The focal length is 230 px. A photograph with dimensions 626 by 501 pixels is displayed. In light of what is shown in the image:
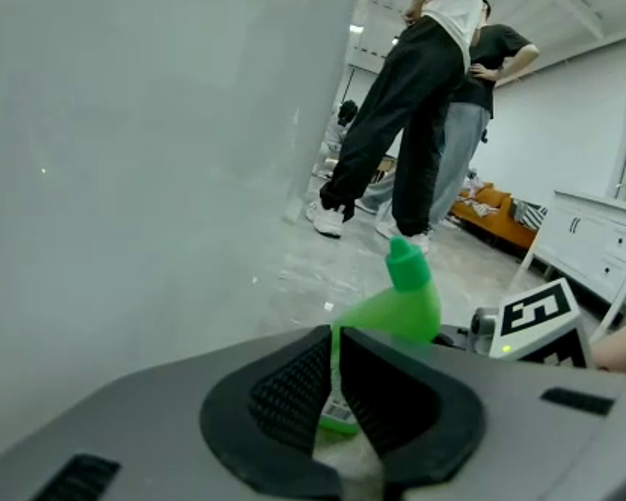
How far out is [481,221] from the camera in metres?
2.139

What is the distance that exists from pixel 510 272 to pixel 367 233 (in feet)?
3.967

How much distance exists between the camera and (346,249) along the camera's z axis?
2.571ft

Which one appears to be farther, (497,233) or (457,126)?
(497,233)

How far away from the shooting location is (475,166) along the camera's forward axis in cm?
338.7

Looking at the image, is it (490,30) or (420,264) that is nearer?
(420,264)

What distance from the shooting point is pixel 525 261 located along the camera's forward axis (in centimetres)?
163.9

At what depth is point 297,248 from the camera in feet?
2.200

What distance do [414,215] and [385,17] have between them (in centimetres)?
396.4

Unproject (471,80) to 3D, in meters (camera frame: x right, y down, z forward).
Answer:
(0.906, -0.954, 0.907)

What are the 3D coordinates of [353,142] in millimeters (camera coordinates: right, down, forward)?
(137, -369, 716)

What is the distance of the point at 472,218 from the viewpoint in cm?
232.3

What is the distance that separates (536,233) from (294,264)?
9.041 ft

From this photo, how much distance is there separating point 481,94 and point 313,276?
138.2 cm

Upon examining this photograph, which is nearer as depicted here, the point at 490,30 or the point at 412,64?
the point at 412,64

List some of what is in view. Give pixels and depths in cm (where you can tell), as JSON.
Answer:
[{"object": "white cabinet", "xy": [605, 237]}, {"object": "bottle", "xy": [401, 305], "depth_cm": 16.9}]

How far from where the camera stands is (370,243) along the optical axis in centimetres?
92.4

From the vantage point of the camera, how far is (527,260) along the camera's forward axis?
5.339 ft
